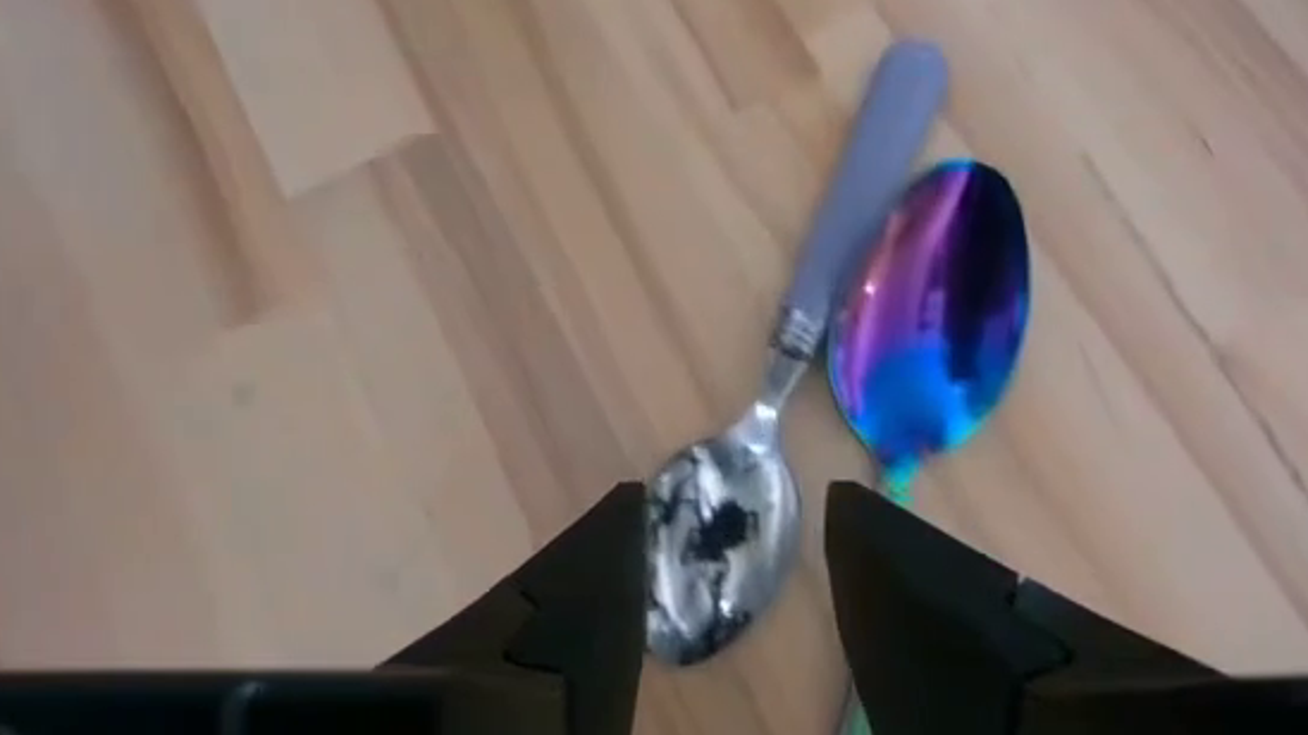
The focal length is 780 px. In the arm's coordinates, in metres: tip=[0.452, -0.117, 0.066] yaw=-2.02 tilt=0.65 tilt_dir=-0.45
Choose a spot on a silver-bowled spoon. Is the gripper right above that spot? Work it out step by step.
Silver-bowled spoon: pixel (729, 526)
Spot straight below the gripper: (725, 545)
Error right in the picture: about 0.001 m
Error up in the picture: about 0.004 m
Picture right, in the arm's axes = (cos(yaw), sin(yaw)) = (cos(-2.02), sin(-2.02)) = (-0.434, -0.901)
Picture up, in the arm's axes = (-sin(yaw), cos(yaw)) = (0.901, -0.434)
Move = error right * picture right + error up * picture up = 0.001 * (-0.434, -0.901) + 0.004 * (0.901, -0.434) = (0.003, -0.003) m
Goal = tip + move = (0.452, -0.117) + (0.003, -0.003) = (0.455, -0.120) m
Distance to move = sqrt(0.003^2 + (-0.003)^2) = 0.004 m
Lined up (within 0.02 m)? 0.004 < 0.02, so yes
